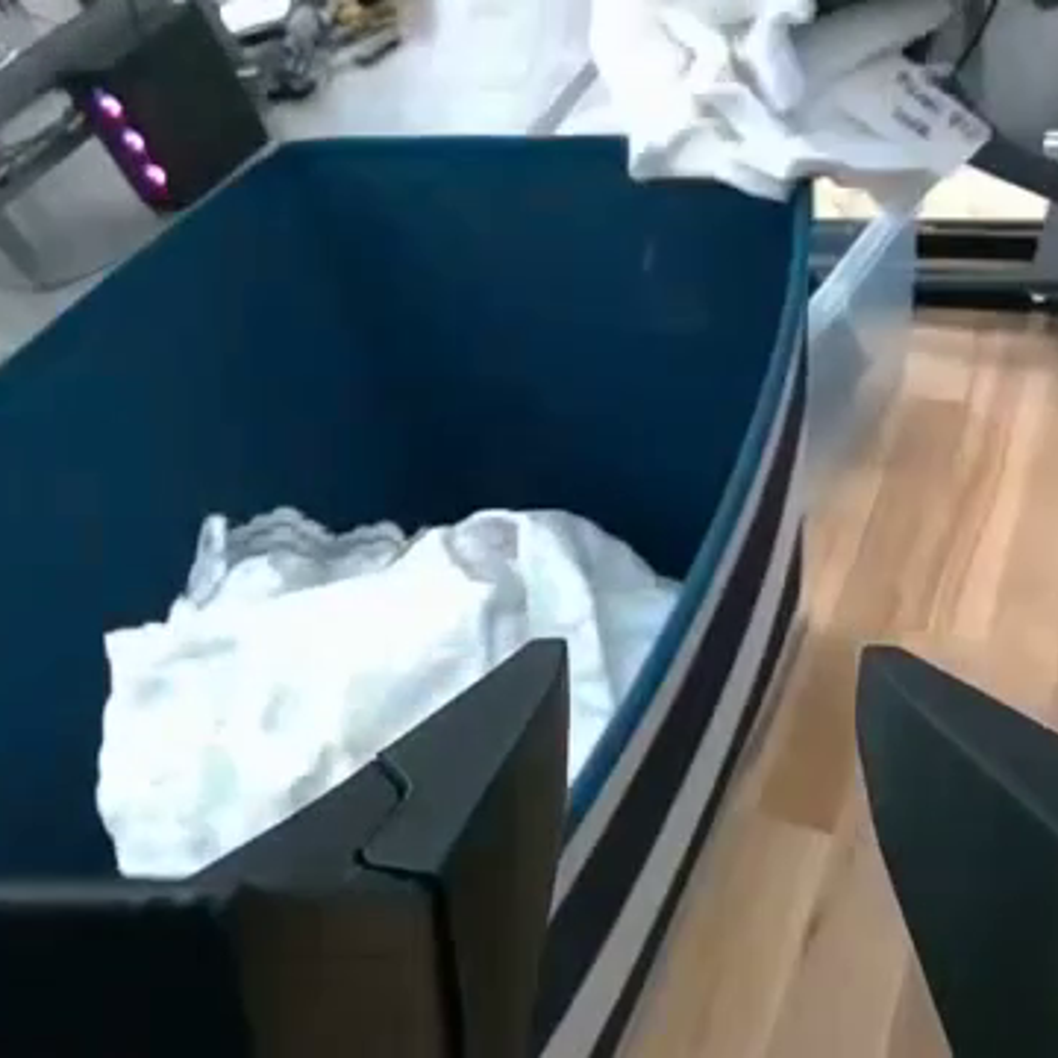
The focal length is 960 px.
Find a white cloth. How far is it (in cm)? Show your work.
Location: (336, 630)
Edge pixels: (103, 721), (661, 576)
Span in pixels = √((661 − 103)² + (721 − 576)²) = 577 px
Actual span ≈ 21.9 cm
Depth = focal length × actual span / span in pixels = 960 × 21.9 / 577 = 36.4 cm
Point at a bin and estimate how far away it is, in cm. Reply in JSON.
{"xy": [439, 327], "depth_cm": 45.9}
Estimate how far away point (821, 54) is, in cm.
32.6
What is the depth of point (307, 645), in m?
0.336
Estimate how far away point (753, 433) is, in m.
0.269
